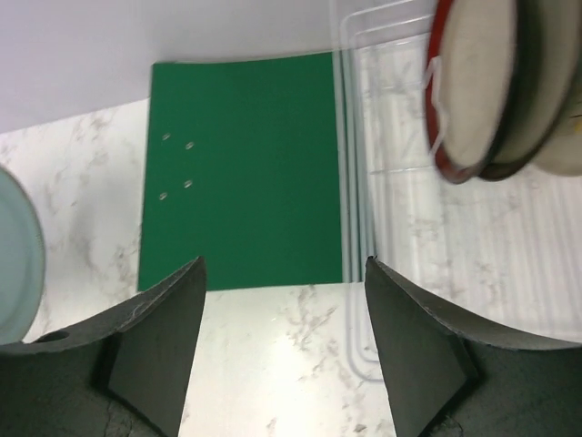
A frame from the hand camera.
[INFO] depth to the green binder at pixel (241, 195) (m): 0.439
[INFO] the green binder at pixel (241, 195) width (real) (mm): 244
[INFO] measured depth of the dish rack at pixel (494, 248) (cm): 37.9
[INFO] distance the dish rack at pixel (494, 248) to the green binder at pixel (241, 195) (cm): 29.2
